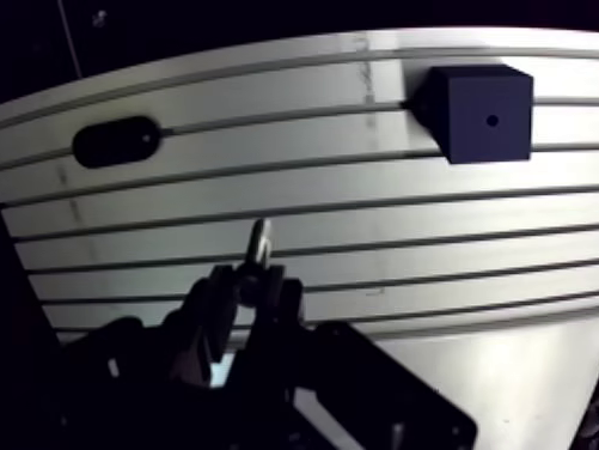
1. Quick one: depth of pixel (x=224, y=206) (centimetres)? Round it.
48 cm
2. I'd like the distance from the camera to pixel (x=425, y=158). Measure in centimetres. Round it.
44 cm
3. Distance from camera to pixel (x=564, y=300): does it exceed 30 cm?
yep
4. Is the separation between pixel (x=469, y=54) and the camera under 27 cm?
nope
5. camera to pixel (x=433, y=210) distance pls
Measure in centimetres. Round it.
46 cm
